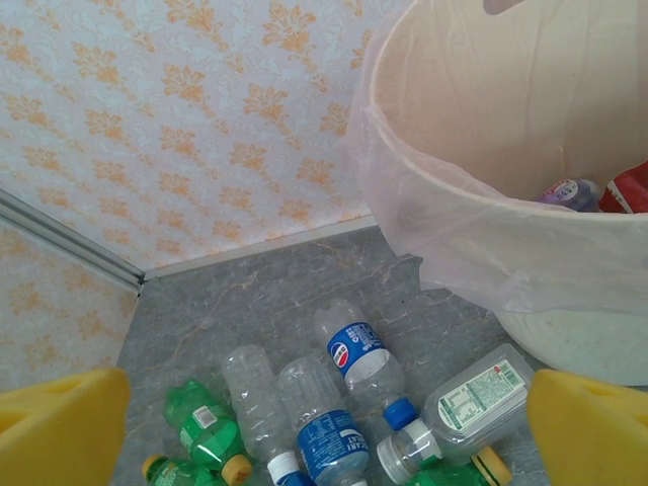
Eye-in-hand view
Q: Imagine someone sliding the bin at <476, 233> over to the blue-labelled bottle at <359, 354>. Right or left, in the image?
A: left
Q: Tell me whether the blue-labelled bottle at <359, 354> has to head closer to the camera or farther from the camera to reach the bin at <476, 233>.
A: closer
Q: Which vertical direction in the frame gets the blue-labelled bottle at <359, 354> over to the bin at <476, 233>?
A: up
